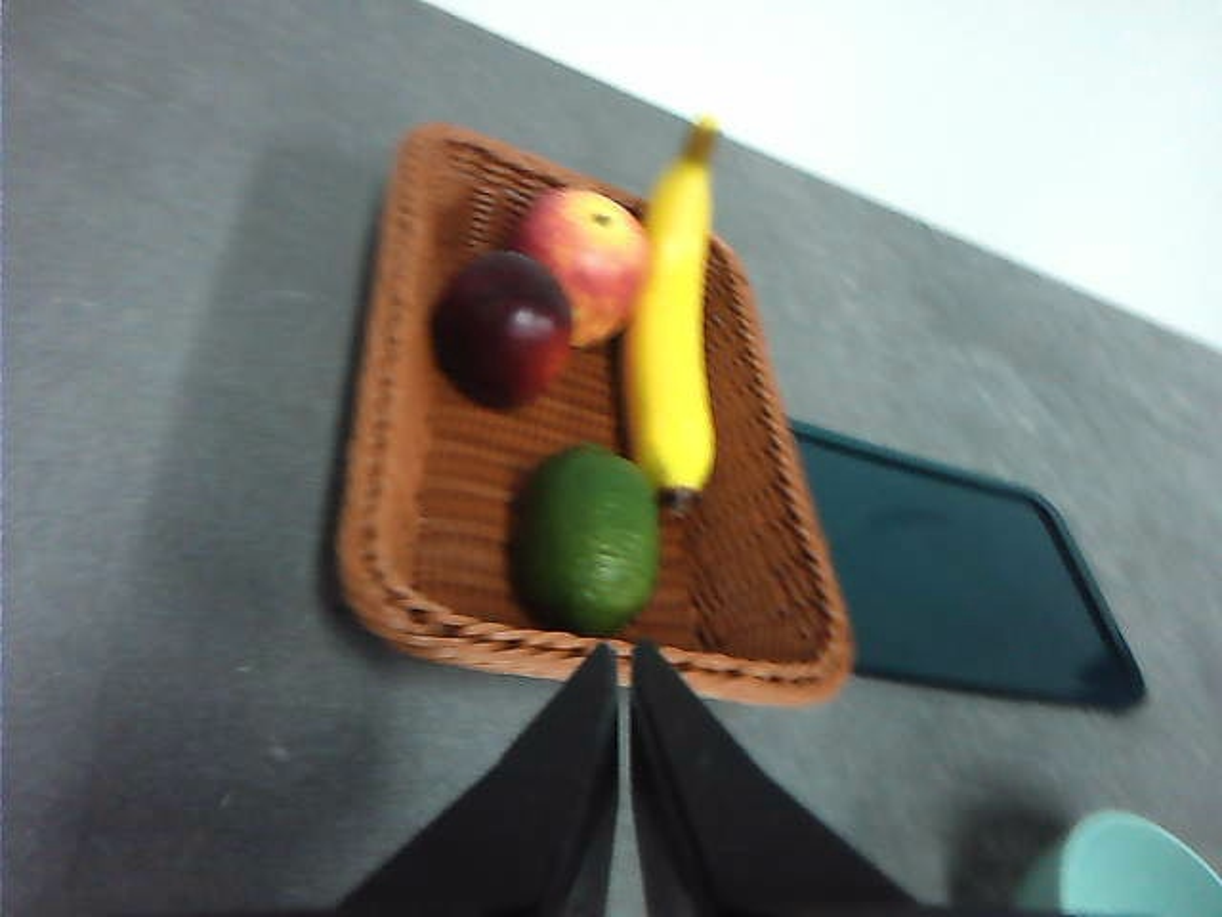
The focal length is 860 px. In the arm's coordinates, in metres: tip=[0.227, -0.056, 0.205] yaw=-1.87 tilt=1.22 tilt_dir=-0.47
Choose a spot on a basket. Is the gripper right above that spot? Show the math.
Basket: at (421, 306)
Where the gripper would land: below the picture
Error right in the picture: about -0.039 m
Error up in the picture: about 0.248 m
Picture right, in the arm's axes = (cos(yaw), sin(yaw)) = (cos(-1.87), sin(-1.87)) = (-0.295, -0.956)
Picture up, in the arm's axes = (-sin(yaw), cos(yaw)) = (0.956, -0.295)
Move = error right * picture right + error up * picture up = -0.039 * (-0.295, -0.956) + 0.248 * (0.956, -0.295) = (0.249, -0.036) m
Goal = tip + move = (0.227, -0.056) + (0.249, -0.036) = (0.476, -0.092) m
Length of the move = sqrt(0.249^2 + (-0.036)^2) = 0.252 m
Lined up (within 0.02 m)? 0.252 >= 0.02, so no
